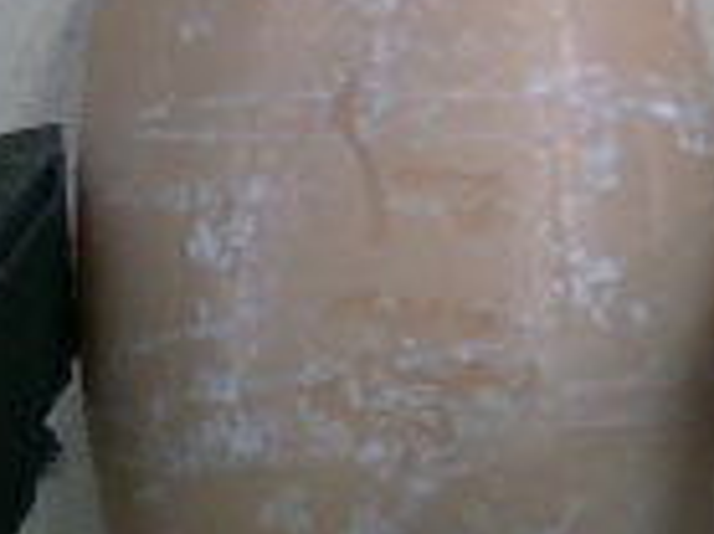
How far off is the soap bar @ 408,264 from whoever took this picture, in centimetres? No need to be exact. Depth: 8 cm.
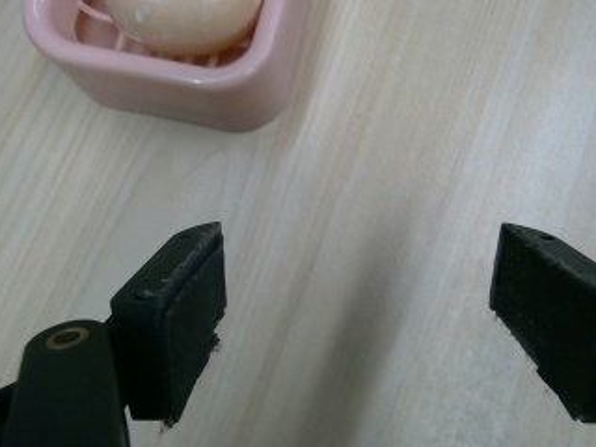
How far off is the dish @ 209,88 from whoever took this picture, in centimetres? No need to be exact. Depth: 13 cm.
